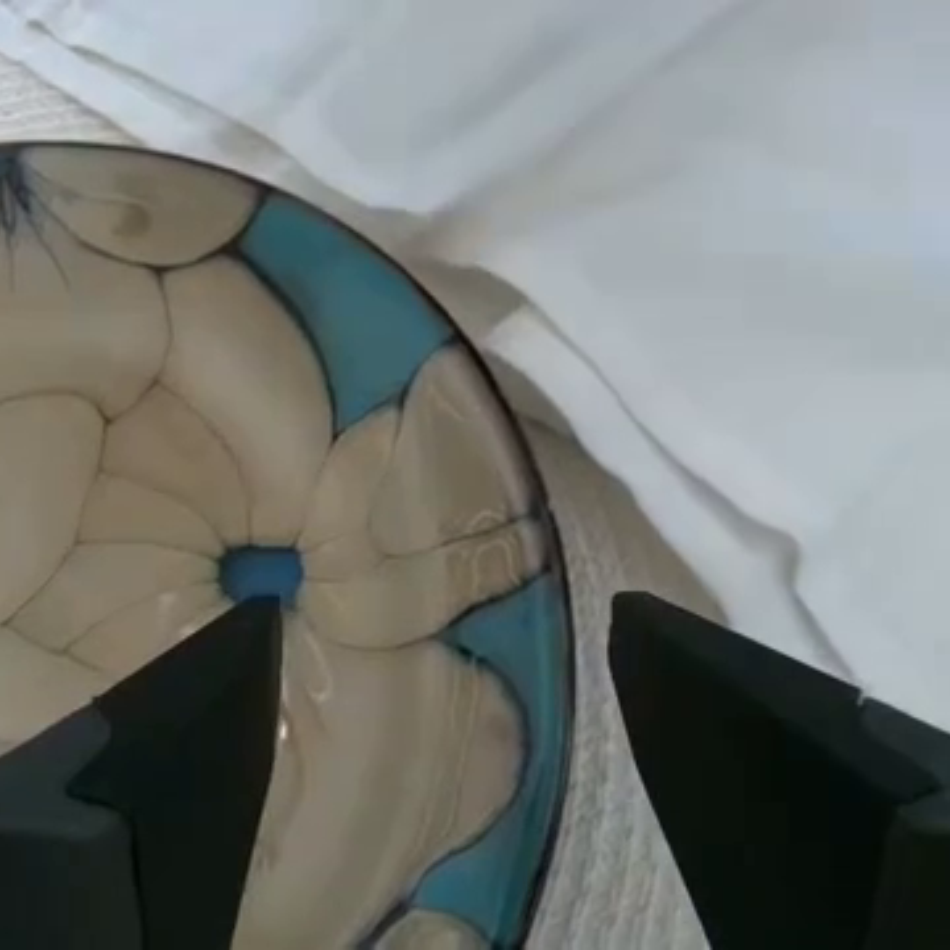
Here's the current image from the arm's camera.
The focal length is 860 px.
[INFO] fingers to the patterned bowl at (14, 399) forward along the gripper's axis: 7.4 centimetres.
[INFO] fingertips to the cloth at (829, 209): 16.3 centimetres.
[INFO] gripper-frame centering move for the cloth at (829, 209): Right 10.1 centimetres; up 4.7 centimetres.
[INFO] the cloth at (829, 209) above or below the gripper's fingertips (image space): Above.
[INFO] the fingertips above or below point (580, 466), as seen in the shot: Below.
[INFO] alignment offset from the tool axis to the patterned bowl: Left 8.4 centimetres; up 1.1 centimetres.
